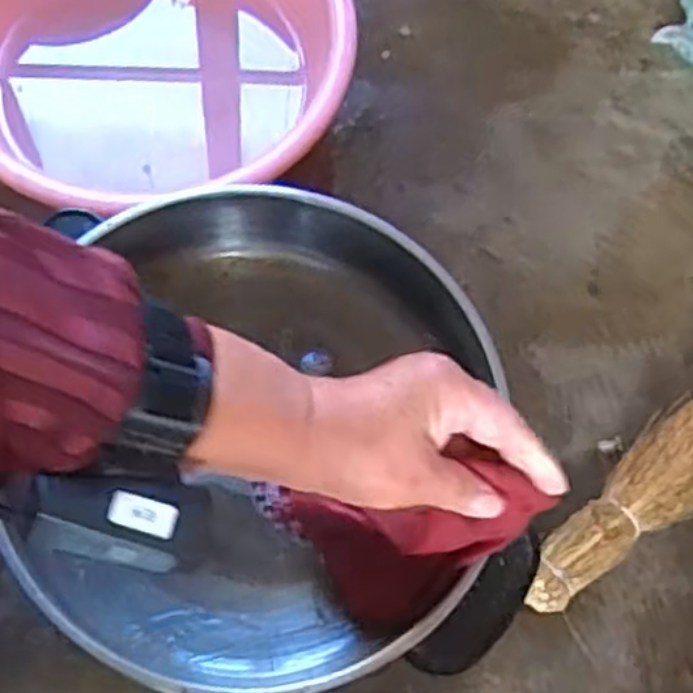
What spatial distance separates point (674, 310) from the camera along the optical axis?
0.773 metres

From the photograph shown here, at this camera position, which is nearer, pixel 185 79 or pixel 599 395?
pixel 599 395

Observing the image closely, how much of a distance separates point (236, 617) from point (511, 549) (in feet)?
0.588

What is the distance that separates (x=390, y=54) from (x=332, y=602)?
0.508 metres

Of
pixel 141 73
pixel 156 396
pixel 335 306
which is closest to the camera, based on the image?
pixel 156 396

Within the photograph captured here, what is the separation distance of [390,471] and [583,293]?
1.381 ft

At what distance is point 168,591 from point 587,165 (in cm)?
51.8

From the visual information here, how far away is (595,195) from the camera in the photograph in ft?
2.609

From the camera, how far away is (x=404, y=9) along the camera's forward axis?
84.8 cm

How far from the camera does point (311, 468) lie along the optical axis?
0.378m

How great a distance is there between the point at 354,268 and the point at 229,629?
0.840 feet

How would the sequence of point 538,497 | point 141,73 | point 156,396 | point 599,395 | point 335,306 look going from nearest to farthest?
1. point 156,396
2. point 538,497
3. point 335,306
4. point 599,395
5. point 141,73

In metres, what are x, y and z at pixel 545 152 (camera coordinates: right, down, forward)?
(0.172, -0.168, 0.808)

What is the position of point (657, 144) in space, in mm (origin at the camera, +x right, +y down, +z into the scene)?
(269, -175, 816)

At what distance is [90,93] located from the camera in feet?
6.538

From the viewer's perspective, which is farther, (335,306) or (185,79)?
(185,79)

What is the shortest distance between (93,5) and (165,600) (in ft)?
1.697

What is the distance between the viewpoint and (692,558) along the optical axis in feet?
2.252

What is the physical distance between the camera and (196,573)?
56.3 centimetres

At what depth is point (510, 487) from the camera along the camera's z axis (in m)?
0.428

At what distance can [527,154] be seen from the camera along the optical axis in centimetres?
80.7

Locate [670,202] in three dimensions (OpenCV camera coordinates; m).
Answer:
(0.270, -0.119, 0.781)
